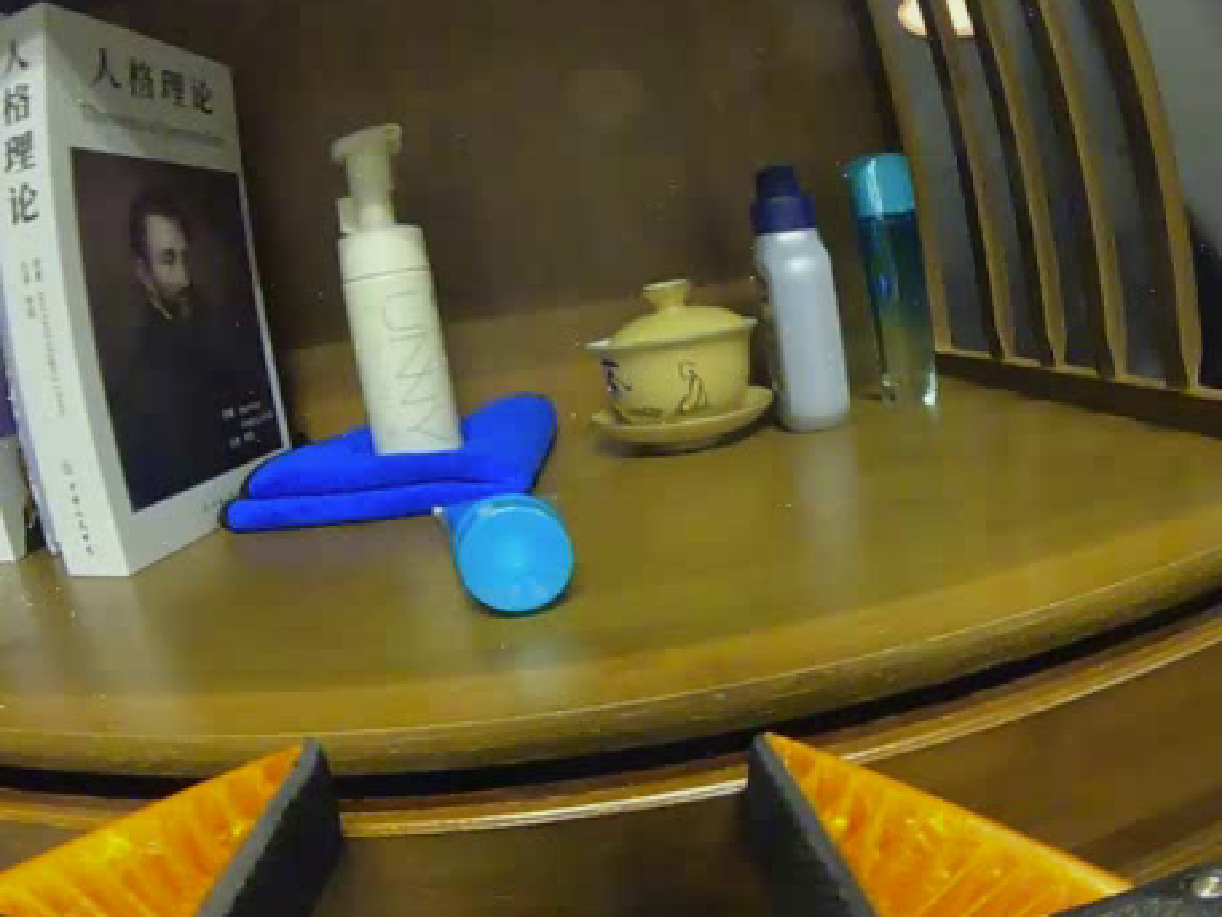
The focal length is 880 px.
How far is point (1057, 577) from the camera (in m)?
0.170
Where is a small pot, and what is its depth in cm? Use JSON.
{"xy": [676, 357], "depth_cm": 37.0}
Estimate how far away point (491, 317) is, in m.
0.496
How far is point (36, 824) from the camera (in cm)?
13.6
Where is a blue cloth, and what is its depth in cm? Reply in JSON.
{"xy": [317, 486], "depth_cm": 35.7}
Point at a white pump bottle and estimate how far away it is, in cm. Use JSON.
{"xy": [376, 245], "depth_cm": 39.0}
